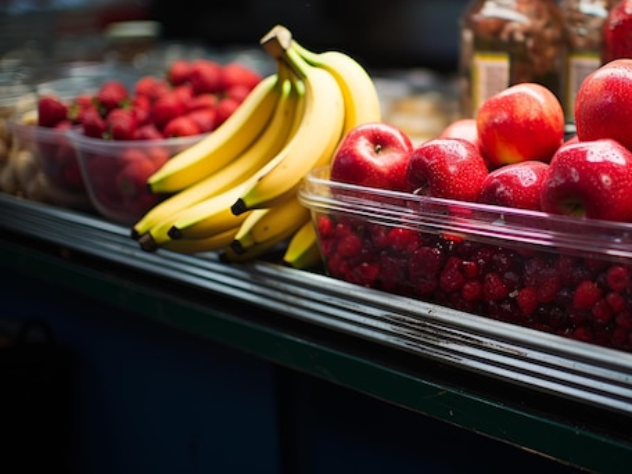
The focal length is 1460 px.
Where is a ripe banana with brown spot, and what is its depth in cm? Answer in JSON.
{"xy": [227, 171], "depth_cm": 120.2}
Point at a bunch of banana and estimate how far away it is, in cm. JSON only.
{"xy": [262, 160], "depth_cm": 120.1}
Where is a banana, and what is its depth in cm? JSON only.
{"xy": [304, 137], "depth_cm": 112.7}
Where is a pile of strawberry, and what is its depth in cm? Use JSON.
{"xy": [154, 103], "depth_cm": 131.3}
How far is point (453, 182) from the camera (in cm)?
99.6
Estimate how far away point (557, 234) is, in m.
0.93
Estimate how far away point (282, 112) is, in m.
1.20
